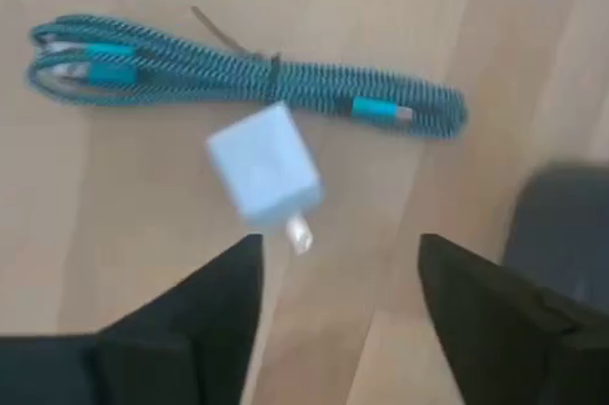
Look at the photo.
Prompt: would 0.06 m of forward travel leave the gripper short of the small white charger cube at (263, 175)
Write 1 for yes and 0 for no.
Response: 0

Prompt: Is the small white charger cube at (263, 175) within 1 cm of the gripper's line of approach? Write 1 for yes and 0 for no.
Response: 0

